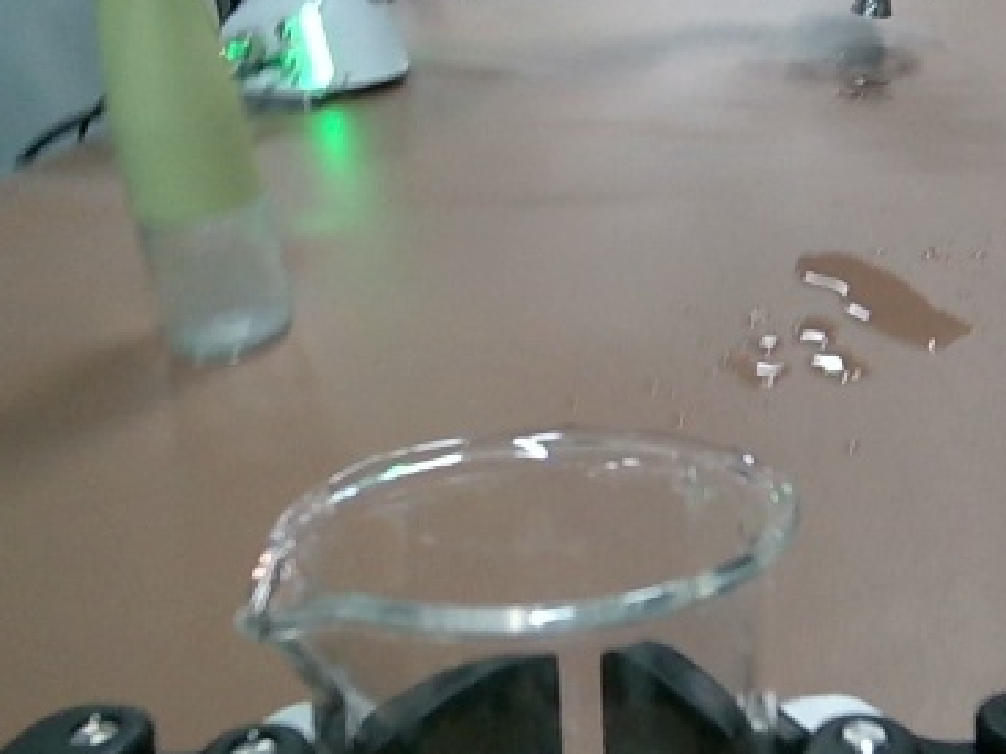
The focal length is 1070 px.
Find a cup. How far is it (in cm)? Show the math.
Location: (516, 618)
Opposite edges: (291, 663), (757, 670)
Apparent size = sqrt((757 - 291)**2 + (670 - 663)**2) = 466 px
Physical size ~ 4.6 cm
Depth = focal length * physical size / apparent size = 1070 * 4.6 / 466 = 10.6 cm
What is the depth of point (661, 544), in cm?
16.5
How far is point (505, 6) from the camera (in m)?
1.599
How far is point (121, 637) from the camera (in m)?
0.400
